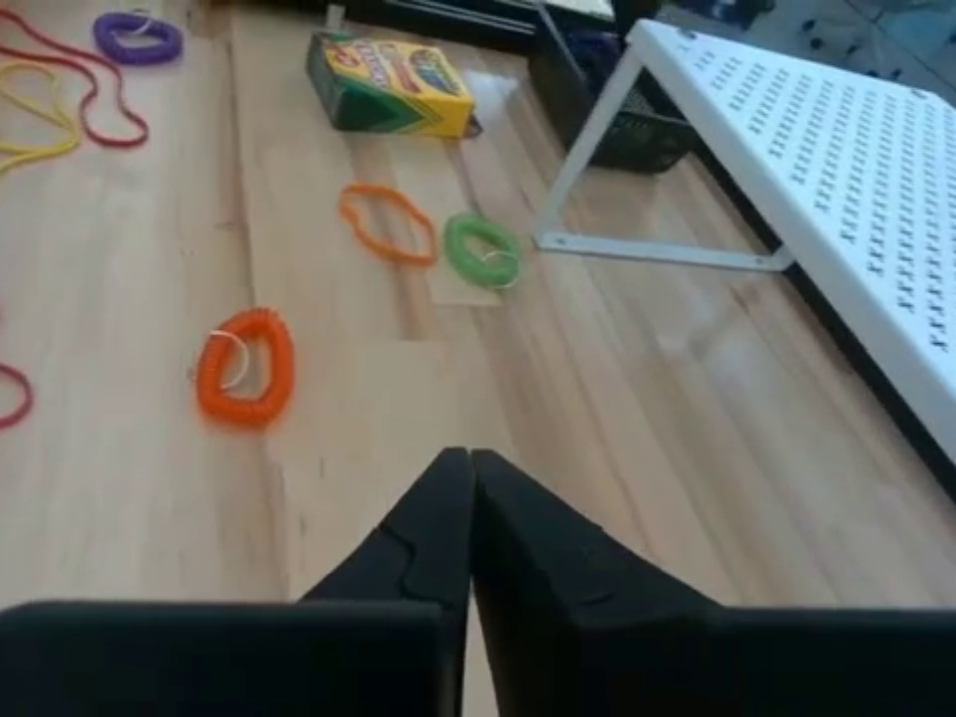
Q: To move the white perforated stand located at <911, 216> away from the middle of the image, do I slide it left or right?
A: right
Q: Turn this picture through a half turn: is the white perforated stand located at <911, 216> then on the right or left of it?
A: left
